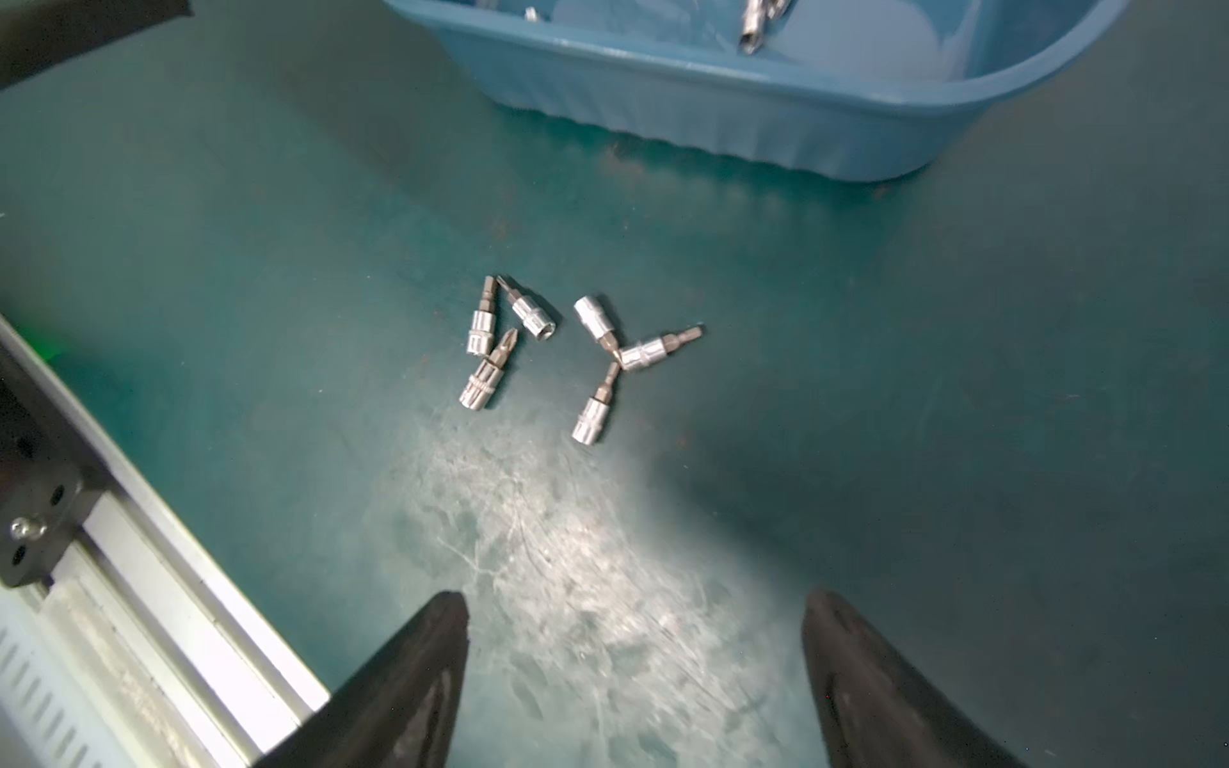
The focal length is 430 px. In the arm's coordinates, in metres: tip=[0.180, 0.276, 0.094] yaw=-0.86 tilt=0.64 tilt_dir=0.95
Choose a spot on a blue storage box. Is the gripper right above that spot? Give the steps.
Blue storage box: pixel (859, 118)
Going straight down, the gripper lands at: (671, 545)
Offset right in the picture ~ 0.062 m
Offset up in the picture ~ 0.127 m
Picture right, in the arm's axes = (cos(yaw), sin(yaw)) = (cos(-0.86), sin(-0.86)) = (0.652, -0.758)
Picture up, in the arm's axes = (-sin(yaw), cos(yaw)) = (0.758, 0.652)
Move = offset right * picture right + offset up * picture up = 0.062 * (0.652, -0.758) + 0.127 * (0.758, 0.652) = (0.137, 0.036) m
New position = tip + move = (0.180, 0.276) + (0.137, 0.036) = (0.317, 0.312) m
Length of the move = sqrt(0.137**2 + 0.036**2) = 0.142 m
Lined up (within 0.02 m)? 0.142 >= 0.02, so no
